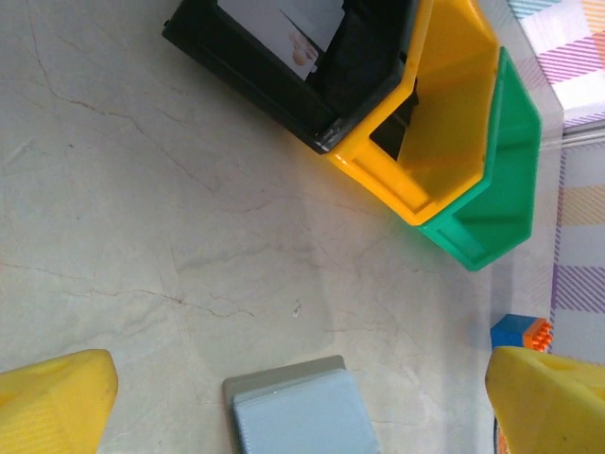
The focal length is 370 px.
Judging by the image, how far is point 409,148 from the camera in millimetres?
347

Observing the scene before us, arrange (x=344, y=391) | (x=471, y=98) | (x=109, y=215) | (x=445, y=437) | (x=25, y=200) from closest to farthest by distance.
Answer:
(x=25, y=200) < (x=109, y=215) < (x=344, y=391) < (x=471, y=98) < (x=445, y=437)

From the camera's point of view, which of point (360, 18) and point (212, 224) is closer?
point (212, 224)

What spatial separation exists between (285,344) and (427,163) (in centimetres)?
19.8

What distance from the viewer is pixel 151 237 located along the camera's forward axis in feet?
0.657

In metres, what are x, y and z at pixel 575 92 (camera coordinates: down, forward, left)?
(-0.264, 0.714, -0.540)

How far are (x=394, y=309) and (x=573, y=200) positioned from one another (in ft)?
2.198

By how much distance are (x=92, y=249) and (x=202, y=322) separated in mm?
74

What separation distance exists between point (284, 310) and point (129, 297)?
105 millimetres

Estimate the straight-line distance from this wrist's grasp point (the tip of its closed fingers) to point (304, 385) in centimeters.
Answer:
19.2

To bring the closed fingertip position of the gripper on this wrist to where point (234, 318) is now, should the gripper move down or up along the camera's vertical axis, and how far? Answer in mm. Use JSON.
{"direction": "down", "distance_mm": 21}

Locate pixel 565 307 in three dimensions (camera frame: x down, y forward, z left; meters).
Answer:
(0.155, 0.714, -0.522)

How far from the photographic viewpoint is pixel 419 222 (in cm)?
31.5

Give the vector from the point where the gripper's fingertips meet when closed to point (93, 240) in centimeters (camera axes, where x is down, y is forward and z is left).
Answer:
(-2.9, 8.9, 10.1)

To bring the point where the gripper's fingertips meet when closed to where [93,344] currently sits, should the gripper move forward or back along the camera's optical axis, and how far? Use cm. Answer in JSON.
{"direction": "forward", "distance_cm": 8.6}

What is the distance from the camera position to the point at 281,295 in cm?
25.7

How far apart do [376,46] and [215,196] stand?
0.144m

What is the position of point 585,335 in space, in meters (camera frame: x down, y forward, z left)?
(0.197, 0.676, -0.531)

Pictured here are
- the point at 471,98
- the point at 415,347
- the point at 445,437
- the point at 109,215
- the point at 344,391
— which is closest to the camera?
the point at 109,215

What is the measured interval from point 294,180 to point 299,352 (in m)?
0.124

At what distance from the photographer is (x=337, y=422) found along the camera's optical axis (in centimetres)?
28.9

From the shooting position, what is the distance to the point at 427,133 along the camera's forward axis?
0.340m

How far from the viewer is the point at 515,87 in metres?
0.361

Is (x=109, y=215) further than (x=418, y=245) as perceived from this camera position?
No

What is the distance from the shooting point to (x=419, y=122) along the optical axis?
13.86 inches

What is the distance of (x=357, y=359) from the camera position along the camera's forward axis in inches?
12.10

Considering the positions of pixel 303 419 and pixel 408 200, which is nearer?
pixel 303 419
